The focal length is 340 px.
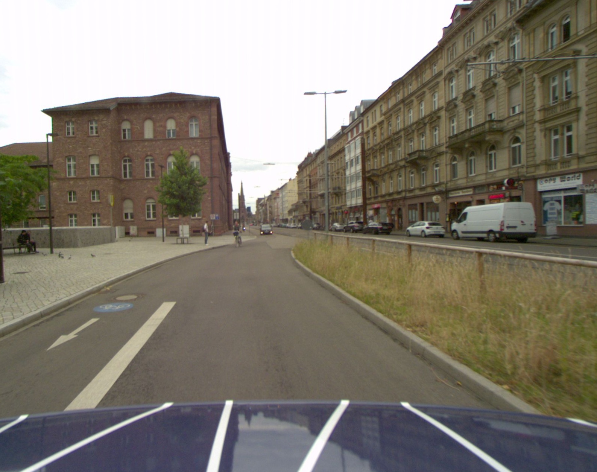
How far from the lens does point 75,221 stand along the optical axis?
116 feet

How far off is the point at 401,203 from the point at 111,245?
35.4 meters

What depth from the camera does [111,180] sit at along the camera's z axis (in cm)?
3565

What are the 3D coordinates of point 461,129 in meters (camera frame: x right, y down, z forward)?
(14.32, -9.85, 35.20)

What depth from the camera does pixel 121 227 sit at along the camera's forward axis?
36.7m

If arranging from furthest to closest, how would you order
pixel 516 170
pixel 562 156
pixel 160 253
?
1. pixel 516 170
2. pixel 562 156
3. pixel 160 253

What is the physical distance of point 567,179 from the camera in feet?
83.3

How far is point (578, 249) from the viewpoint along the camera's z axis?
18822 millimetres

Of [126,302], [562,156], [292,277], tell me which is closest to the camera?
[126,302]

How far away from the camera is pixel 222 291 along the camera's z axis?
8.25 meters

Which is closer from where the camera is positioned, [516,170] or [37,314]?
[37,314]

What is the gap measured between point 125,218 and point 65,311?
121 ft

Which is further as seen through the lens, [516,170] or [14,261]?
[516,170]

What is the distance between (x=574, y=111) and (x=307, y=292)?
24.6 m

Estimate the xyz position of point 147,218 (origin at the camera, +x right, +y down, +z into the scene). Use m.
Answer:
(-18.85, -2.14, 39.18)

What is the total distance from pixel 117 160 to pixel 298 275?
35.9 meters

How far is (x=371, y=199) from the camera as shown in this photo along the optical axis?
5646 centimetres

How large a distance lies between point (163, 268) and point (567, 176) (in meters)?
25.5

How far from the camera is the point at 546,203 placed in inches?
1075

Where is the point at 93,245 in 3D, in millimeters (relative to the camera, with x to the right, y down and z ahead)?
(-16320, 770, 24422)

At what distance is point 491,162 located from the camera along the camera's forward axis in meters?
32.3

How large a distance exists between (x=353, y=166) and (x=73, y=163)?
146 feet

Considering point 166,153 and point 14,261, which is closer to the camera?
point 14,261
